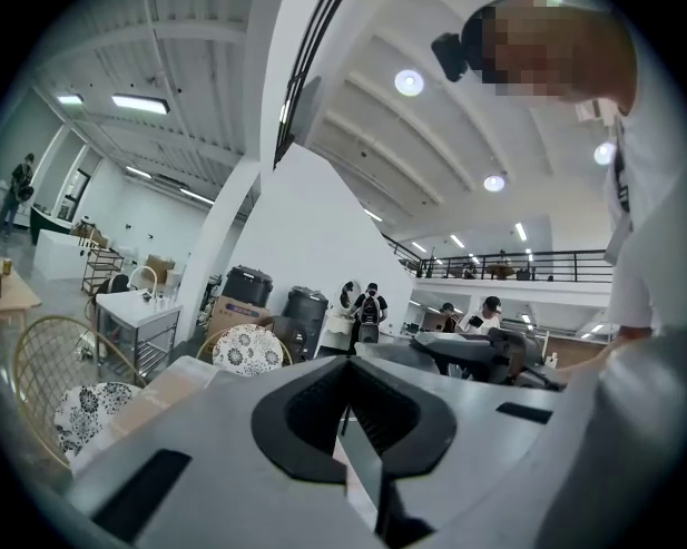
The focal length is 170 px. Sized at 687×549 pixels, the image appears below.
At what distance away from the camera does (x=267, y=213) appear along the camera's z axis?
254.2cm

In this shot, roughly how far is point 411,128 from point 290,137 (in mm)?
3420

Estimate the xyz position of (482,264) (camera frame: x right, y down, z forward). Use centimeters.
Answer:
(419.4, -31.2, 424.3)

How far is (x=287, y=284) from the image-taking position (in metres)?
2.675

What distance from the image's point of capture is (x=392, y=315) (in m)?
3.716

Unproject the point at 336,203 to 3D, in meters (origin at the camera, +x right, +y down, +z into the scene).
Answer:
(-0.127, -1.363, 3.076)

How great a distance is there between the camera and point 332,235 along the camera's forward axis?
3.044 metres

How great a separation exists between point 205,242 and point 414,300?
7.276m

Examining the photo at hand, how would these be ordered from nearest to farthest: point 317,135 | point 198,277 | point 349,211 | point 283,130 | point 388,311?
point 198,277
point 283,130
point 349,211
point 388,311
point 317,135

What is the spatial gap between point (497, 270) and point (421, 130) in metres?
4.640

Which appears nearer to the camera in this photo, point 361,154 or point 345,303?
point 345,303

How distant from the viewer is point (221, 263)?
3.866m

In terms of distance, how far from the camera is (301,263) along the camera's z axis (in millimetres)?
2787

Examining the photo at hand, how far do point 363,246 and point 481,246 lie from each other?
6053 millimetres

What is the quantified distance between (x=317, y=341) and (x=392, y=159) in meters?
5.608

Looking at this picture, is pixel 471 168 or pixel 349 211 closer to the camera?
pixel 349 211

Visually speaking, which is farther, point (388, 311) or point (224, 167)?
point (388, 311)

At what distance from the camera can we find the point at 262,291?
1.932 meters

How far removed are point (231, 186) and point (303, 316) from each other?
70.91 inches

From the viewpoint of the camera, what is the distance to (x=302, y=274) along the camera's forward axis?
2789 millimetres

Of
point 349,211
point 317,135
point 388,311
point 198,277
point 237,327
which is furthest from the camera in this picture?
point 317,135

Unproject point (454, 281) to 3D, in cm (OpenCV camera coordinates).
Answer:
(346.3, 20.3, 469.7)

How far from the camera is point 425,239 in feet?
22.751
